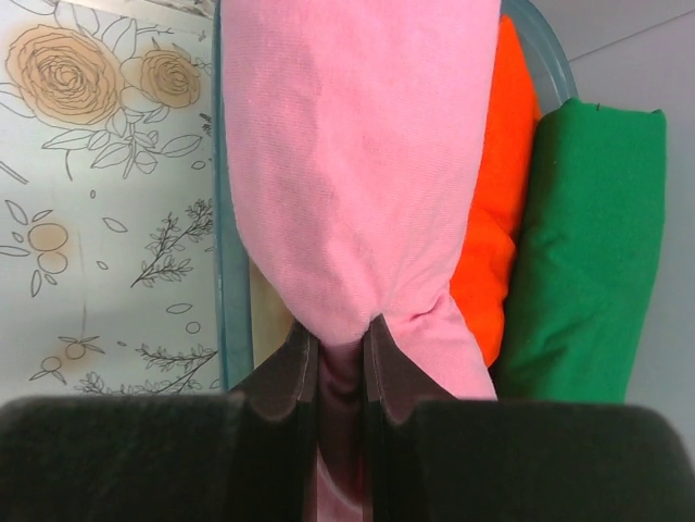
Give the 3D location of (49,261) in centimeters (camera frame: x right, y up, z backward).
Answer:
(-11.7, 0.2, -16.6)

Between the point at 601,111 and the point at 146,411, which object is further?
the point at 601,111

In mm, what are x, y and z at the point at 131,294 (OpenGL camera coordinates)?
(-94, -12, -184)

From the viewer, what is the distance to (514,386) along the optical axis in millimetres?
227

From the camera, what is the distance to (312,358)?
0.333 feet

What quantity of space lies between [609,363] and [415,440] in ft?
0.751

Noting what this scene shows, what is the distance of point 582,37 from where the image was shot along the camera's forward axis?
0.937ft

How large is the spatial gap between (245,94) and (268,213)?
30 millimetres

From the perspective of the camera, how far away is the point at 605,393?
22.7cm

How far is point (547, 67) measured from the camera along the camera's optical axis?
24.9cm

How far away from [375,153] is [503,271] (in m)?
0.139

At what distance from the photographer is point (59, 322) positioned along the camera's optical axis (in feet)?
0.549

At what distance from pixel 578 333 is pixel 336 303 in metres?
0.165

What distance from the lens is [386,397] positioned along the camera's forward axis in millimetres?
77

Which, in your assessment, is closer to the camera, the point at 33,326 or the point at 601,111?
the point at 33,326

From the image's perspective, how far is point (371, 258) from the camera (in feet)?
0.385

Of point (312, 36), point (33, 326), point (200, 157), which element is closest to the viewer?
point (312, 36)

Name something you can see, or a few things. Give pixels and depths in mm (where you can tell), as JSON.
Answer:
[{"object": "clear bluish tub", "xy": [224, 271]}, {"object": "cream t-shirt", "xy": [268, 310]}, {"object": "orange-red t-shirt", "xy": [503, 218], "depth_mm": 222}, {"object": "pink t-shirt", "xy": [348, 163], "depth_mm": 112}, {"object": "green t-shirt", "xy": [585, 250], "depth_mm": 222}]
